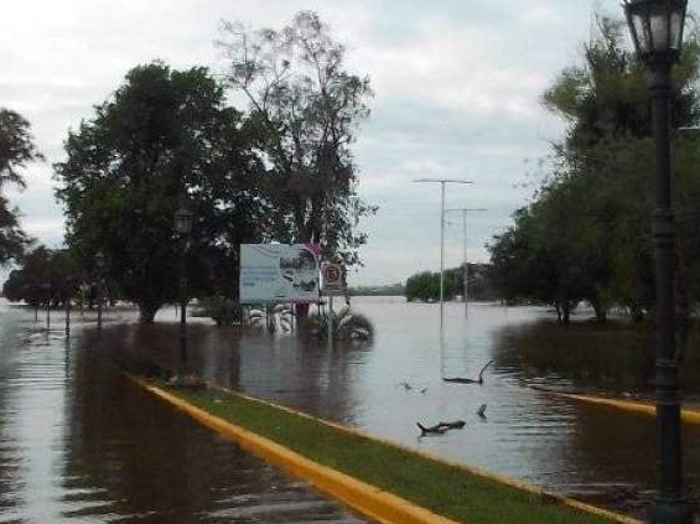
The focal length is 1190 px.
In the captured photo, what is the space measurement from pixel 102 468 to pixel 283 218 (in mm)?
44579

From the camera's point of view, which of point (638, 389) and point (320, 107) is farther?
point (320, 107)

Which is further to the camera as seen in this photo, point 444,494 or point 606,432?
point 606,432

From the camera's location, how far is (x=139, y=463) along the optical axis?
504 inches

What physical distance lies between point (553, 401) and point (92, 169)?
42.4 metres

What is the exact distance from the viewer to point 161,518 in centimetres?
962

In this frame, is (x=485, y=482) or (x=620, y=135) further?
(x=620, y=135)

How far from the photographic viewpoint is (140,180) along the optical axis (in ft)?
186

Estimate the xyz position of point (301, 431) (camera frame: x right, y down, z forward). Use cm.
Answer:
(-58, 206, 1458)

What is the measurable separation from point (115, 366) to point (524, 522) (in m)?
21.6

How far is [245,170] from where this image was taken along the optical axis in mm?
56690

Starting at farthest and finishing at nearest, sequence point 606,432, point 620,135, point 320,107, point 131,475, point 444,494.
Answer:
point 320,107 > point 620,135 > point 606,432 > point 131,475 > point 444,494

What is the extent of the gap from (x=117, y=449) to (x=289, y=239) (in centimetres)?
4216

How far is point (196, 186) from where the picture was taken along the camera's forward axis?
56.2 meters

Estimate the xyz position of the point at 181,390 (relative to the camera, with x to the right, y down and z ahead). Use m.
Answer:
(-2.98, 2.28, 21.37)

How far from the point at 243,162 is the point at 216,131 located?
194 cm

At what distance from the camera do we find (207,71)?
57.8 m

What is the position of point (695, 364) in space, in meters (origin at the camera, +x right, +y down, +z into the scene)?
(8.98, 2.68, 30.59)

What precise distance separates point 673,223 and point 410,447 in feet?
22.3

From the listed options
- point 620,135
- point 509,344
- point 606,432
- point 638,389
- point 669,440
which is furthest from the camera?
point 509,344

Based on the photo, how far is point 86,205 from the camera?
55262mm

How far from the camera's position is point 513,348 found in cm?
3866

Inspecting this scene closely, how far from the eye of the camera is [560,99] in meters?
39.5
